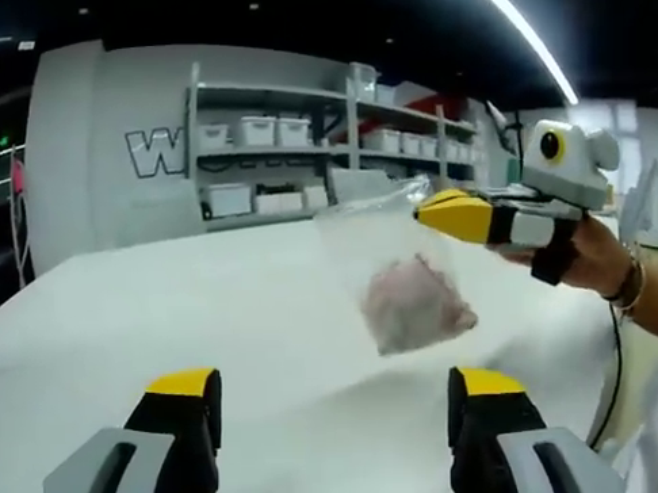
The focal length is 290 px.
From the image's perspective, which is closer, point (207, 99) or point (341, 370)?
point (341, 370)

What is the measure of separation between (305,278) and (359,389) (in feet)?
0.950

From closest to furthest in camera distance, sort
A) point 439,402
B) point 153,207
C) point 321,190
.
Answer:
point 439,402, point 153,207, point 321,190

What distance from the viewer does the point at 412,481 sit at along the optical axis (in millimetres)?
106

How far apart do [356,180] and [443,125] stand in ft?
8.575

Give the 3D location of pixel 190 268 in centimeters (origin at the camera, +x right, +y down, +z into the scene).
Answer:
(-29.5, 4.7, 55.9)

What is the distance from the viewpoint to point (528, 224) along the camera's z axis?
0.158 metres

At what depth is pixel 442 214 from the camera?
0.172 m

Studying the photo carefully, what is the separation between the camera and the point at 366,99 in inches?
109.91

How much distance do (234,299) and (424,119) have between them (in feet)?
12.193

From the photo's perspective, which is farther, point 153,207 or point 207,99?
point 207,99

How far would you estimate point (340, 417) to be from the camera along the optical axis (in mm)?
164

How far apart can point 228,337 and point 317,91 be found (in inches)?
105.24

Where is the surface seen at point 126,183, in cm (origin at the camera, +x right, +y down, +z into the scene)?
(-191.6, -59.2, 217.4)

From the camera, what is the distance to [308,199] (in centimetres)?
288.8

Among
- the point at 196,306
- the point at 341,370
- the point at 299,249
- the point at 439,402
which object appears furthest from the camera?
the point at 299,249

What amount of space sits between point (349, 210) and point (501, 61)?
15.200 ft

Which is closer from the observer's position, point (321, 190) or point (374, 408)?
point (374, 408)

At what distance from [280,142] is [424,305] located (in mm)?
2418

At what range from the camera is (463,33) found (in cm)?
248.9

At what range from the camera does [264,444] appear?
0.458ft

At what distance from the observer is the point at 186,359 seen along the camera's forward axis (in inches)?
9.07

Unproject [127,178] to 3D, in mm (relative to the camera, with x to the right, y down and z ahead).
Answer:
(-1906, -645, 2176)
